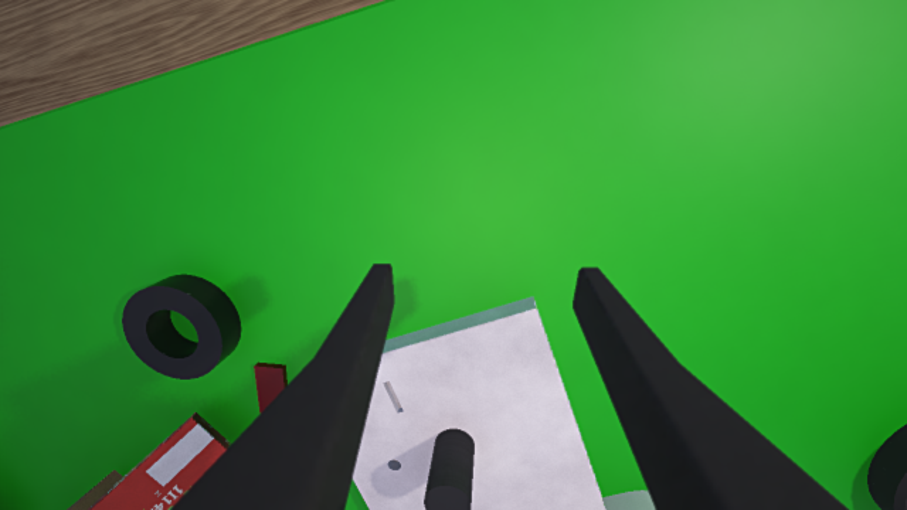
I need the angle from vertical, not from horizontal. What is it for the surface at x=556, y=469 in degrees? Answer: 90
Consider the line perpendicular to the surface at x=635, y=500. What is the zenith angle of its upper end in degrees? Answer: 90
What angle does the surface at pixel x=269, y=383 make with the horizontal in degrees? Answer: 0
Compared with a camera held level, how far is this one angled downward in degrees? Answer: 71
